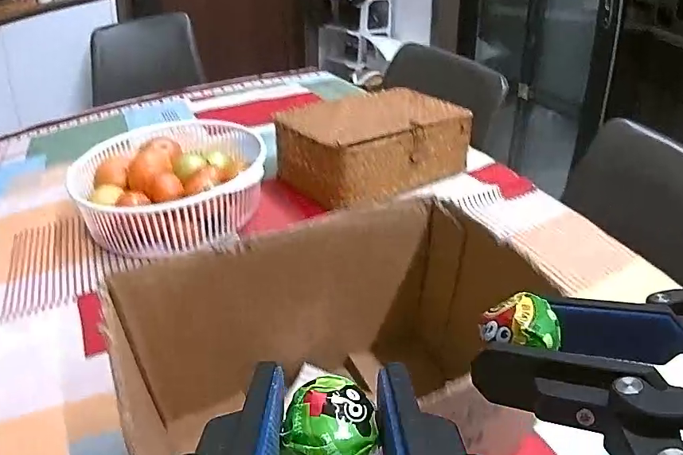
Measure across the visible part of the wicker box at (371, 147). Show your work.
Real size ~ 28.7 cm
Endpoints: (278, 166), (470, 128)
Size in the image = sqrt((470 - 278)**2 + (166 - 128)**2) = 196 px
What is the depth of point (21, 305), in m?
0.472
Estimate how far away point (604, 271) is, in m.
0.520
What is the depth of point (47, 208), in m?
0.656
